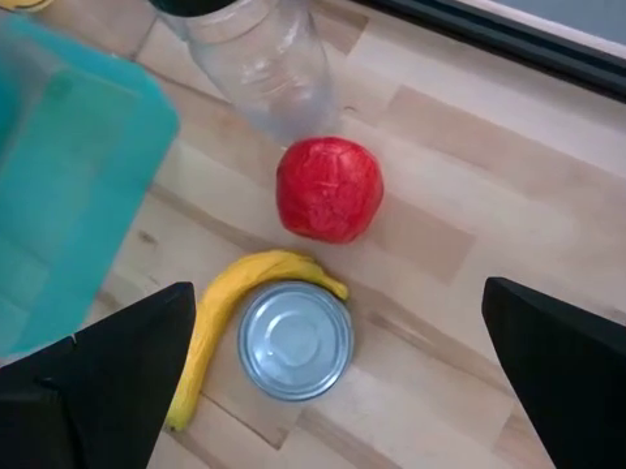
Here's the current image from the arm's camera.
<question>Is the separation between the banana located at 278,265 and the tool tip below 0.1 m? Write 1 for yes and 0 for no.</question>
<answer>0</answer>
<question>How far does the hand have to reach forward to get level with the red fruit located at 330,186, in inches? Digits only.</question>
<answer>6.8</answer>
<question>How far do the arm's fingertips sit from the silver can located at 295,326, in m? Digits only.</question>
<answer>0.213</answer>
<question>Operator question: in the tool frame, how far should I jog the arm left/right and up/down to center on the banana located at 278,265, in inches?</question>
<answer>left by 1.4; down by 3.2</answer>
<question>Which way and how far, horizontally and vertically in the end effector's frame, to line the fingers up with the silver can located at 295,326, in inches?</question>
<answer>left by 0.8; down by 4.7</answer>
